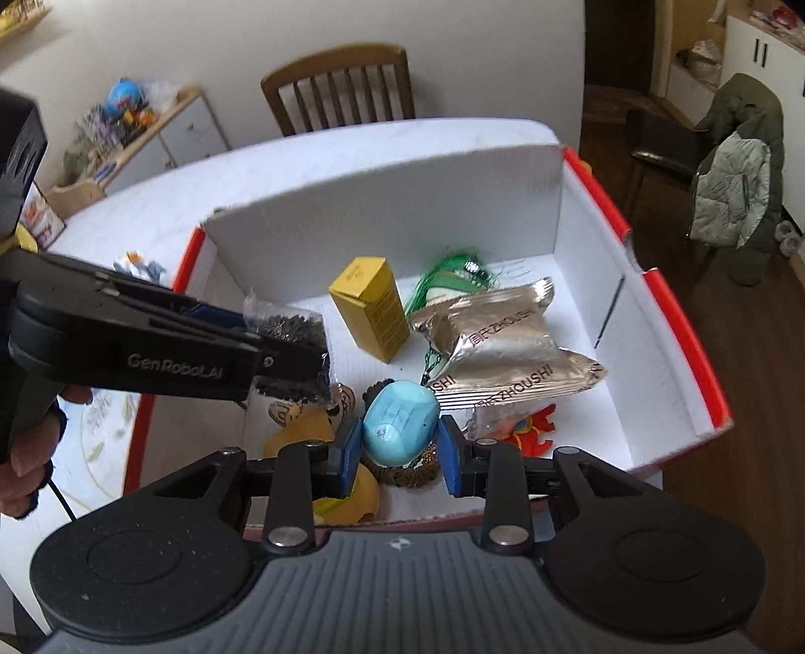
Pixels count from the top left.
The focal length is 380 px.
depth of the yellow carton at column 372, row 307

228 mm

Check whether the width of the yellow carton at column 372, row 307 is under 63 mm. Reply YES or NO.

YES

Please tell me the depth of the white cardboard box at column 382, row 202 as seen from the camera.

258 mm

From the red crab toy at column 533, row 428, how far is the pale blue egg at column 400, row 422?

126 mm

